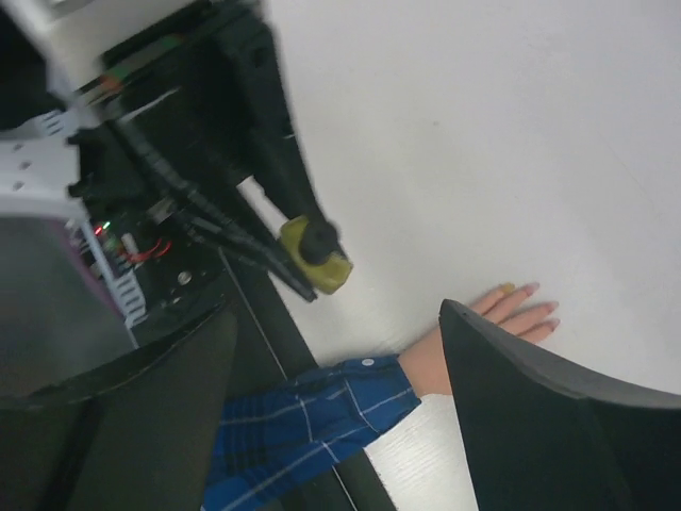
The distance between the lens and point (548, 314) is 45.6 cm.
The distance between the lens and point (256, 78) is 16.1 cm.
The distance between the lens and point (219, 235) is 20.5 cm.
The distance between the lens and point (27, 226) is 48.9 cm.
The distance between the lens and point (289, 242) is 20.0 cm.
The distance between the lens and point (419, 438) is 43.9 cm.
